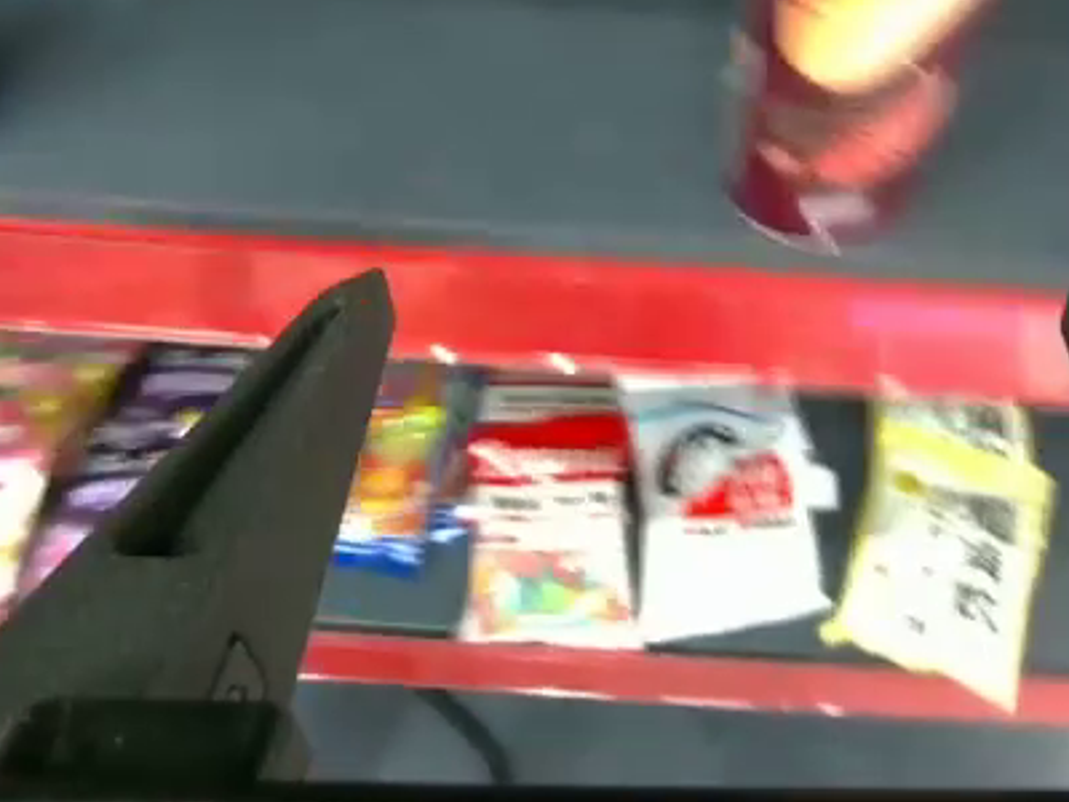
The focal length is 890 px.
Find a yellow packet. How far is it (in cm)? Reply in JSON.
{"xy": [955, 522], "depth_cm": 67.3}
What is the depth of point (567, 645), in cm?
62.3
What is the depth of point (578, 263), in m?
0.294
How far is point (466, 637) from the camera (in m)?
0.625
